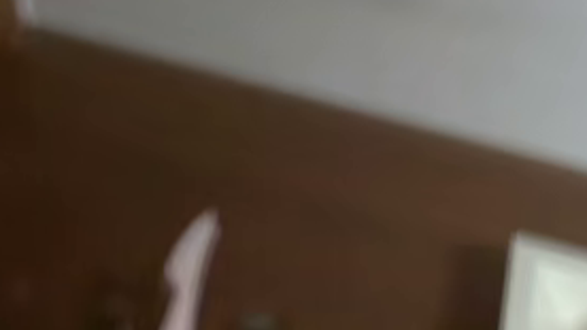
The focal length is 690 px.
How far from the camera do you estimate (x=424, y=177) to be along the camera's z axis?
2.046 feet

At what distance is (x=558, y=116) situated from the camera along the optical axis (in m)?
0.631

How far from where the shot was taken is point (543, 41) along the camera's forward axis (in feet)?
1.980

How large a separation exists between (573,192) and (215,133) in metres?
0.338

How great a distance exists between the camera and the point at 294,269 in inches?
20.34

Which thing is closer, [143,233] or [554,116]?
[143,233]

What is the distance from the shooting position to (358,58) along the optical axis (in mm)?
682

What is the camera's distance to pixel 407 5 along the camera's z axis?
636mm

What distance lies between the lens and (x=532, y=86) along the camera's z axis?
0.627 meters

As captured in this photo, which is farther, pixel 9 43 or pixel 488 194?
pixel 9 43

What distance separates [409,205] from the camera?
58.9 centimetres

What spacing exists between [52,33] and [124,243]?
1.214 feet

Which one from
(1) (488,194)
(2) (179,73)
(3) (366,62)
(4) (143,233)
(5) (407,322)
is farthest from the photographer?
(2) (179,73)

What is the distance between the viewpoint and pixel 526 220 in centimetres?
58.1

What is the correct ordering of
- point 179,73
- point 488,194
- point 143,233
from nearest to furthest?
point 143,233 < point 488,194 < point 179,73

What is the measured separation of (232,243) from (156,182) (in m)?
0.100

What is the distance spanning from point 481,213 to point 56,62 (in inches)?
18.21

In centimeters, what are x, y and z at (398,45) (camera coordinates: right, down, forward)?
(10.1, -11.2, 65.7)

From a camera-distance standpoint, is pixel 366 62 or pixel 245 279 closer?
pixel 245 279

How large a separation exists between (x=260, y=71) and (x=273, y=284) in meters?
0.293

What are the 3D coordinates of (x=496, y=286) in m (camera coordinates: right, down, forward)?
(0.156, 0.093, 0.511)

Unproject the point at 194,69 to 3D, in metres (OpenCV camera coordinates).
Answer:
(-0.102, -0.100, 0.761)

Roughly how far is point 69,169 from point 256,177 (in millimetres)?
156
